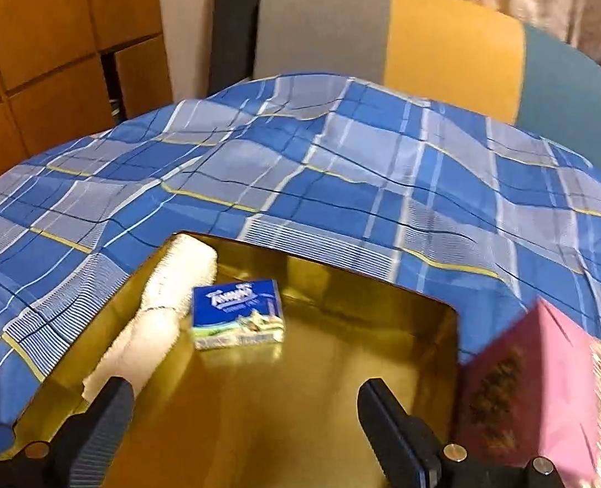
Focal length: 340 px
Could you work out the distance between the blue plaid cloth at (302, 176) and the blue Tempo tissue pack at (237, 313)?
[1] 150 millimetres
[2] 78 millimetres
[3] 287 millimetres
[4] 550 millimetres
3
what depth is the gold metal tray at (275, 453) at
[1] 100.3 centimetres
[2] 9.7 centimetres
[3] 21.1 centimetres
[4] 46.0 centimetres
3
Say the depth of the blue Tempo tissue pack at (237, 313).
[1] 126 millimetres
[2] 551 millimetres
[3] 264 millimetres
3
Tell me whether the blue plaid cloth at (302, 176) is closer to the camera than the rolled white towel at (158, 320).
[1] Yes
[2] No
2
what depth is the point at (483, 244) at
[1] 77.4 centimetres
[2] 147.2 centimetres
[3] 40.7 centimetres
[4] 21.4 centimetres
3
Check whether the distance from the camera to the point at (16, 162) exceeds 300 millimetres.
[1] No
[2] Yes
2
